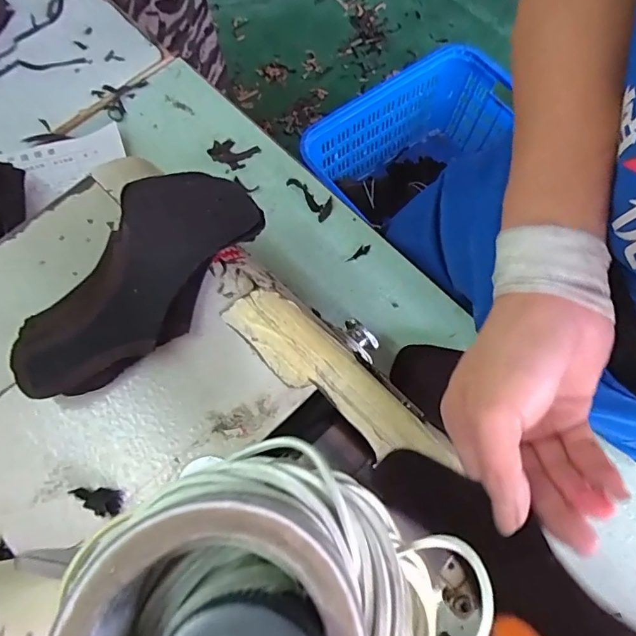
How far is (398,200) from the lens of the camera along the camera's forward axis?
4.109ft

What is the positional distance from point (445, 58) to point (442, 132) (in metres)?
0.20

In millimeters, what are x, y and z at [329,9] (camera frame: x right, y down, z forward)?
(38, -978, 1522)

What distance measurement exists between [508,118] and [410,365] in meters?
1.03

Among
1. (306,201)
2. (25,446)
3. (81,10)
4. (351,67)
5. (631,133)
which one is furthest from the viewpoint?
(351,67)

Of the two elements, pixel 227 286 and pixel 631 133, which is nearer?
pixel 631 133

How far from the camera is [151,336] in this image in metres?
0.28

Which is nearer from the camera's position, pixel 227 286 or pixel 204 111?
pixel 227 286

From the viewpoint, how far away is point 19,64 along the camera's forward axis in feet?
1.78

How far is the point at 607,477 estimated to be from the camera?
229 mm

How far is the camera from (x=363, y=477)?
277 mm

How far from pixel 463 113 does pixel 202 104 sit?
37.83 inches

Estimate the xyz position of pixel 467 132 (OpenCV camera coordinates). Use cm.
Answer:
(40.9, -50.8, 130.5)

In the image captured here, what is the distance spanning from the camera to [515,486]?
0.22m

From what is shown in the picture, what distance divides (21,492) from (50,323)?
0.322 ft

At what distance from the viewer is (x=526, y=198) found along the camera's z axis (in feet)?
0.83

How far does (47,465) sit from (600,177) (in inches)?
13.47

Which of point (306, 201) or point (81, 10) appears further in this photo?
point (81, 10)

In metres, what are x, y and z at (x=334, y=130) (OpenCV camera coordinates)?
(0.039, -0.442, 1.130)

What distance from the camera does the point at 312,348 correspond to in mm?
302

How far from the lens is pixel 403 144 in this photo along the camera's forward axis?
4.301 ft

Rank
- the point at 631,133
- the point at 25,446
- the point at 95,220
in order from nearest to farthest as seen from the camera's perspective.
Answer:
the point at 631,133 < the point at 25,446 < the point at 95,220

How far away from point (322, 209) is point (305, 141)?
0.67 metres
